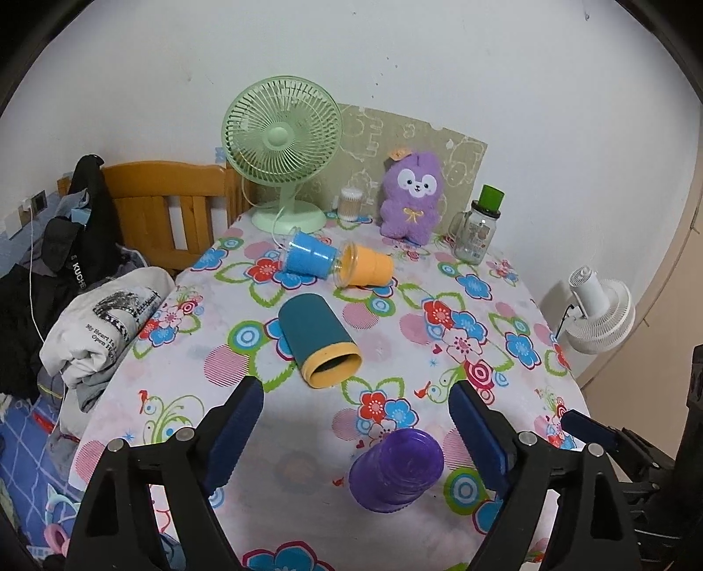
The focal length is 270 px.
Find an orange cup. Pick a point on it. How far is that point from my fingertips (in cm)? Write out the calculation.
Where the fingertips would meet: at (353, 377), depth ≈ 13.1 cm
Orange cup: at (362, 266), depth ≈ 40.2 cm
Forward = object depth − fingertip depth = 40.2 − 13.1 = 27.1 cm
Right of the fingertips ≈ 1.4 cm
Down from the fingertips ≈ -9.5 cm
Total distance = √(forward² + right² + down²) = √(27.1² + 1.4² + (-9.5)²) = 28.8 cm
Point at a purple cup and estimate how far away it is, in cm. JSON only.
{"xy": [389, 476], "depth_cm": 15.9}
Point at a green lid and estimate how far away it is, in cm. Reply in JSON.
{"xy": [491, 197], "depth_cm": 49.4}
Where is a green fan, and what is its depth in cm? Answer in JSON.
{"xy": [281, 128], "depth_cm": 36.1}
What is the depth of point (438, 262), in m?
0.566
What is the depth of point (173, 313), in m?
0.326
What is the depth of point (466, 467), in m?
0.238
